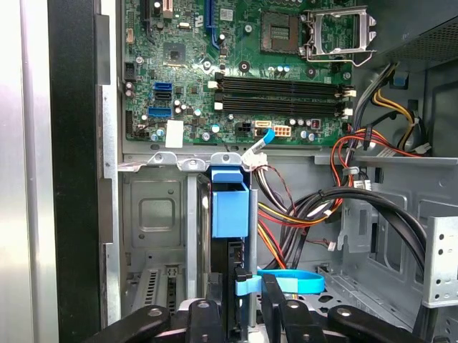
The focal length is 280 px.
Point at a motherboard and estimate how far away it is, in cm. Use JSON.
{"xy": [213, 66], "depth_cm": 28.9}
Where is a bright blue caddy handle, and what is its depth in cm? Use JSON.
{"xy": [293, 280], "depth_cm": 15.7}
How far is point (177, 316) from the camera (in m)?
0.11
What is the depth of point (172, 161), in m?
0.15
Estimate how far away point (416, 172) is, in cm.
23.2
